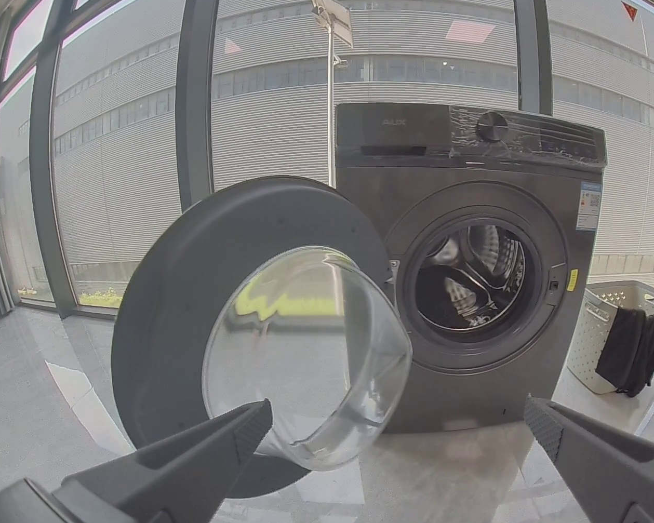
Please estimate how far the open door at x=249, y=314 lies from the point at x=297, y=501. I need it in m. 0.582 m
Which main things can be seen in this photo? A dark front-loading washing machine with its door open, a light-coloured laundry basket with a dark cloth over it, large windows, a pole and a building outside, and two gripper jaws.
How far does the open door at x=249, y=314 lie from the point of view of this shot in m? 0.284 m
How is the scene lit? It is brightly lit, with daylight coming through the large windows.
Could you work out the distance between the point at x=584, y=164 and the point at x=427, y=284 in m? 0.445 m
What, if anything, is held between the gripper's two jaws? Nothing is held between the jaws, which are wide apart.
